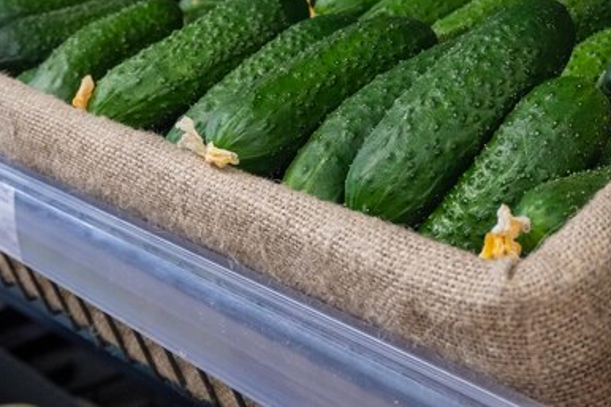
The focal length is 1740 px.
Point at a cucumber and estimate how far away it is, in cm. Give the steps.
Pixel: (311, 92)
Edges: (222, 152), (415, 21)
Apparent size = √((415 - 222)² + (152 - 21)²) = 233 px
True size ≈ 11.3 cm
Depth = focal length · true size / apparent size = 1740 · 11.3 / 233 = 84.4 cm
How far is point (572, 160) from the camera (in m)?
0.768
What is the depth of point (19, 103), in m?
0.843
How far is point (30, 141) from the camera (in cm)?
82.9
